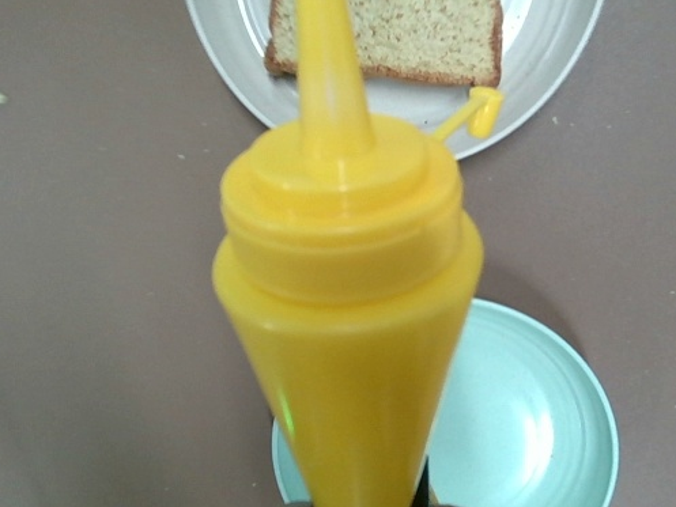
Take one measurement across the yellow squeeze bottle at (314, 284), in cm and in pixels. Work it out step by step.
Physical size ~ 3.6 cm
Edges: (215, 259), (463, 322)
Size in pixels = sqrt((463 - 215)**2 + (322 - 259)**2) = 256 px
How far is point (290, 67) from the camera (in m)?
0.258
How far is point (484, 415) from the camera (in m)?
0.315
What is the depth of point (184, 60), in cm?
28.0
